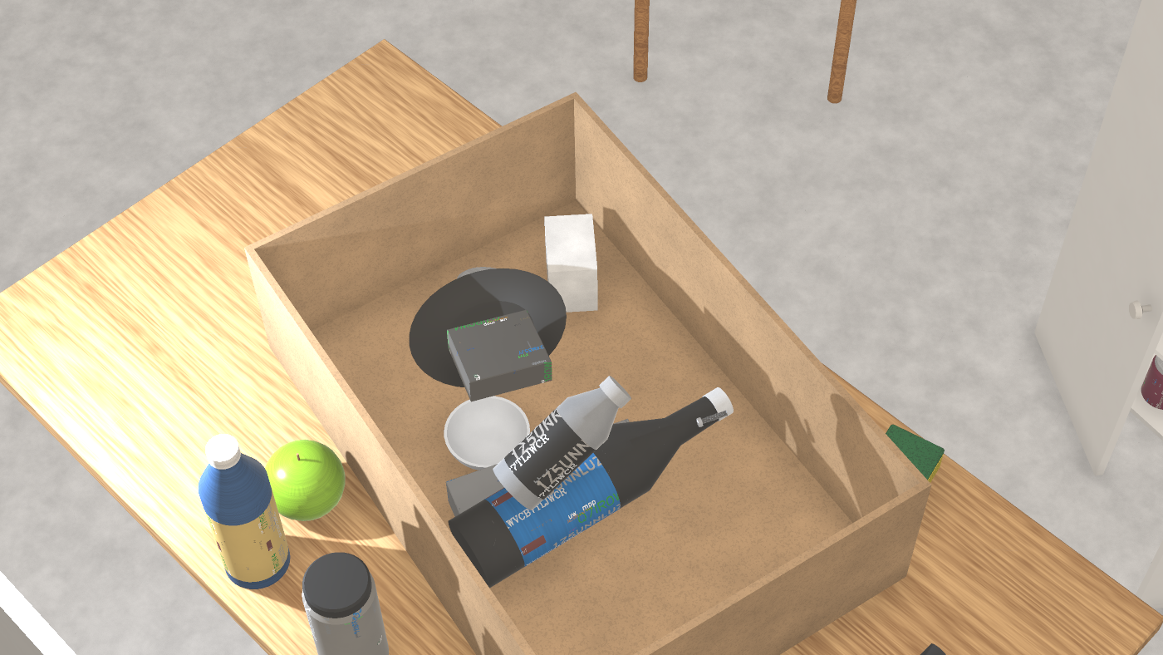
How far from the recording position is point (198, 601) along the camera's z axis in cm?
275.4

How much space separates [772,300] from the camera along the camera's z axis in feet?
10.18

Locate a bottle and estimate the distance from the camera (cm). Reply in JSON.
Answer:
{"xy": [561, 443], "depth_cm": 162.1}

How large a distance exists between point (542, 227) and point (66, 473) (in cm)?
125.2

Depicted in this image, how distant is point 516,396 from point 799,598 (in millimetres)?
412

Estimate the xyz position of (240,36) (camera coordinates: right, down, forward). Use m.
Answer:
(-0.685, -0.583, 3.523)

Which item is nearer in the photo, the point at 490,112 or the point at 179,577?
the point at 179,577

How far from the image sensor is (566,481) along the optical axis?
168.3 centimetres

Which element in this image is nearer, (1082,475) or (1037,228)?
(1082,475)

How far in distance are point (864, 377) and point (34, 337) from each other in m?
1.53

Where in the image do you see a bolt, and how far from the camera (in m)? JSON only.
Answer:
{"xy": [710, 418], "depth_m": 1.734}

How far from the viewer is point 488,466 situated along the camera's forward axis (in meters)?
1.78

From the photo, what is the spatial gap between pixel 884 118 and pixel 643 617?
1.87m

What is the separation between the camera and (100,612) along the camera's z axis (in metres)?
2.74

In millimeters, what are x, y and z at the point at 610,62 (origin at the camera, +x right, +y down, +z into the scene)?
(58, -523, 3468)

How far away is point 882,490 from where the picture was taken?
5.502ft

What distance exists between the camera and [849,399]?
165.8 cm

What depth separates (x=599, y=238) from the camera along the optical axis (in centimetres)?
200.0
